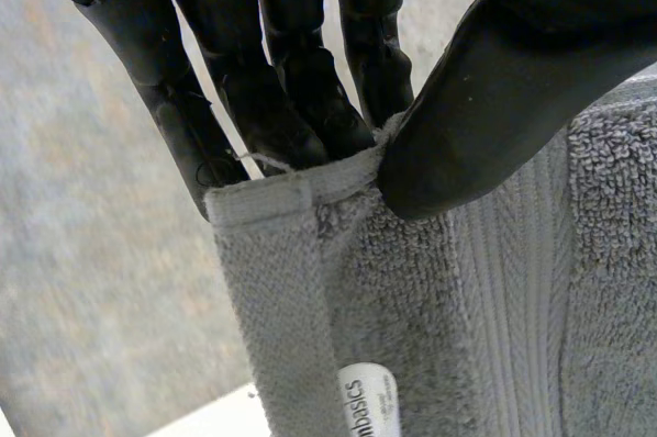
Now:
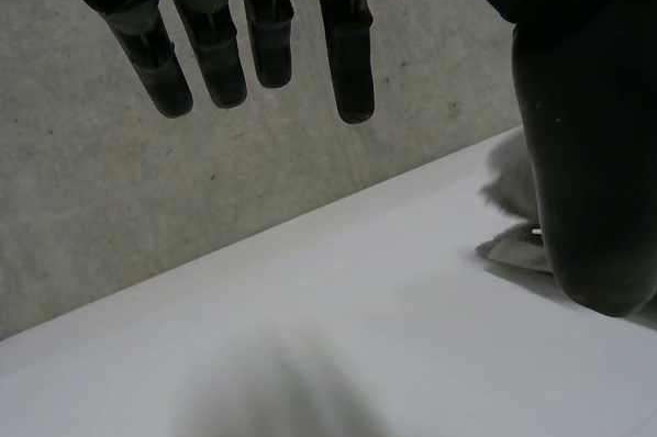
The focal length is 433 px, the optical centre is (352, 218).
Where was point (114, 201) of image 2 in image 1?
[183, 333]
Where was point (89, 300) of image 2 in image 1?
[158, 427]
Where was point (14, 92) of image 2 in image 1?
[105, 245]
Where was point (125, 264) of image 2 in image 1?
[191, 390]
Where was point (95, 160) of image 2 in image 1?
[167, 298]
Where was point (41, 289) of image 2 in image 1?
[117, 419]
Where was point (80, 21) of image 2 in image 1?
[159, 181]
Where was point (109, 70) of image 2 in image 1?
[181, 219]
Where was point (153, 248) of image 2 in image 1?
[215, 374]
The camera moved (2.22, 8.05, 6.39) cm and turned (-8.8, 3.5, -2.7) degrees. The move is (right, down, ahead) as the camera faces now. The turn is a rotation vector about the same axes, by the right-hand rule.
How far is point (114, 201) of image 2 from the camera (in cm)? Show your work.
Match in image 1: (183, 333)
Lens distortion: small
Corrected for the turn = (183, 333) rotated by (8.8, -3.5, 2.7) degrees = (153, 258)
Parallax in y = 258 - 201 = 57 px
Pixels from centre = 258 - 218 = 40 px
Depth = (focal length · move down - pixels from centre · move ahead) / parallax = (433 · 8.05 - 40 · 6.39) / 57 = (3485.65 - 255.6) / 57 = 3230.05 / 57 = 56.7 cm
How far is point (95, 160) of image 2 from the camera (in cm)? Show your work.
Match in image 1: (167, 298)
Lens distortion: small
Corrected for the turn = (167, 298) rotated by (8.8, -3.5, 2.7) degrees = (136, 222)
Parallax in y = 222 - 160 = 62 px
Pixels from centre = 222 - 218 = 4 px
Depth = (focal length · move down - pixels from centre · move ahead) / parallax = (433 · 8.05 - 4 · 6.39) / 62 = (3485.65 - 25.56) / 62 = 3460.09 / 62 = 55.8 cm
